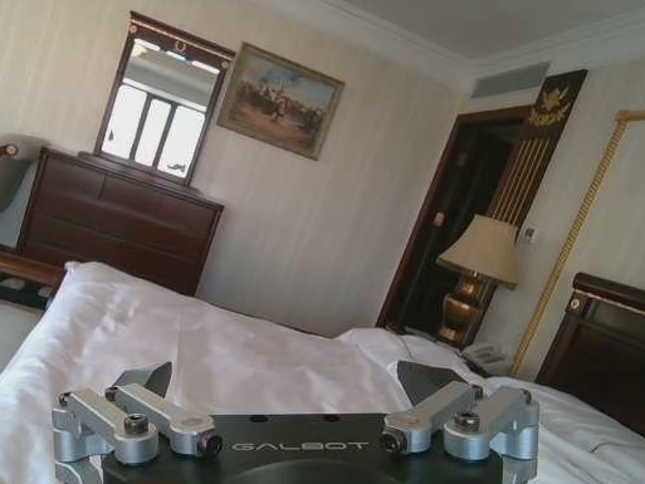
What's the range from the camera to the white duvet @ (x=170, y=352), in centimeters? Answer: 119.5 cm.
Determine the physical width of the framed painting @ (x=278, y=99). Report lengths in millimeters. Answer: 806 mm.
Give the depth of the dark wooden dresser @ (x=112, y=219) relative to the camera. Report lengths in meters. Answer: 3.126 m.
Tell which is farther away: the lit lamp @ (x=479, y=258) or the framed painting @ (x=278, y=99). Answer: The framed painting.
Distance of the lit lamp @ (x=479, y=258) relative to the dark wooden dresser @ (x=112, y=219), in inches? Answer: 85.1 in.
